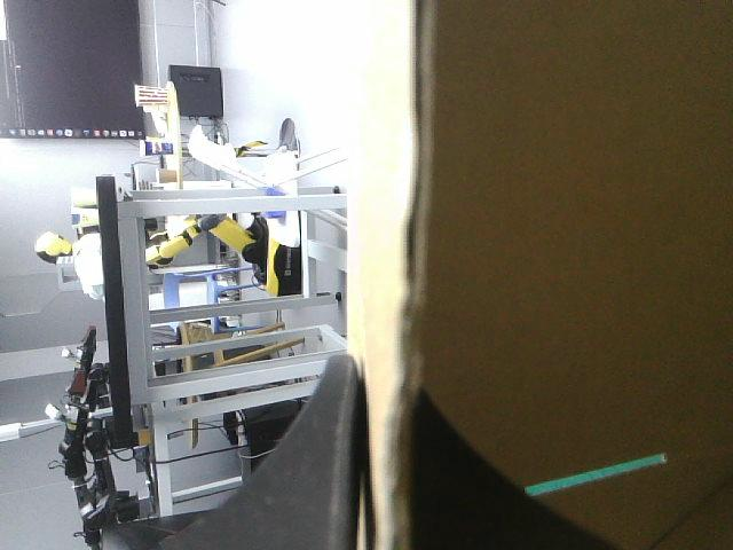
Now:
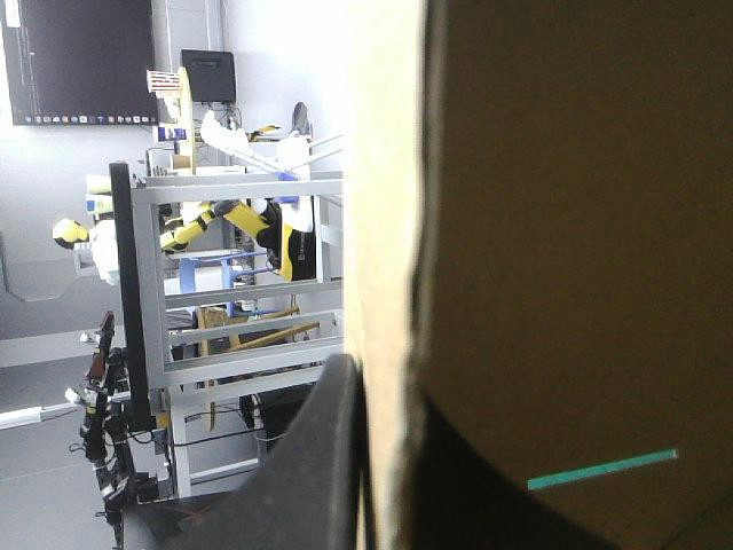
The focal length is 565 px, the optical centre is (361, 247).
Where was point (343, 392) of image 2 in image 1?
on the gripper
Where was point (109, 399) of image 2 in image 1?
[90, 415]
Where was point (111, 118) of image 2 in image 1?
[97, 132]
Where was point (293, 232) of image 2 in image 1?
[280, 246]
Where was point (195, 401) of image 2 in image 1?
[177, 417]
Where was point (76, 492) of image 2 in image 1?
[54, 511]
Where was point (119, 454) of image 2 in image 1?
[100, 471]
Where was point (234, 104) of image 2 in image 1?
[221, 120]
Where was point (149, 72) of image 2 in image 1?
[137, 87]
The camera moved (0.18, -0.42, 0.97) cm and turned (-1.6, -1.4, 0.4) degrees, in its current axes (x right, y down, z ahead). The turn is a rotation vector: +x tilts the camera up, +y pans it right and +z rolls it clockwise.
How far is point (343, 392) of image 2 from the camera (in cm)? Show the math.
In image 1: it moves with the camera, so can't triangulate
Estimated depth ≈ 9.7 cm
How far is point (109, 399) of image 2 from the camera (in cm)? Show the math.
In image 1: (90, 415)
Lens distortion: small
With the camera's turn undone = (90, 415) rotated by (1.6, 1.4, -0.4) degrees = (110, 398)
Disparity in x = 110 - 109 = 1 px, too small to triangulate
Estimated depth ≈ 241.3 cm
